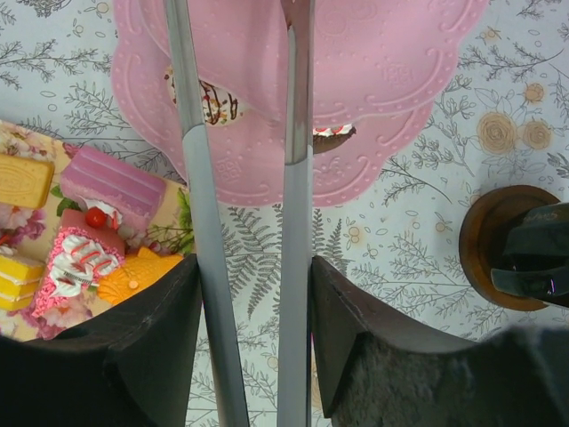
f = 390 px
Prompt: Nudging the pink-red cake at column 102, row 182 sideways with fingers on its left side in the camera's view: toward the gripper or away from the gripper?
Response: toward the gripper

Prompt: Suppose the pink-red cake is rotated so it points at the yellow biscuit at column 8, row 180. Does it then point right or left in the camera's view?
Response: left

Prompt: If the camera image were accidentally flipped horizontally twice, which side of the gripper would the yellow biscuit be on, left or right?
Response: left

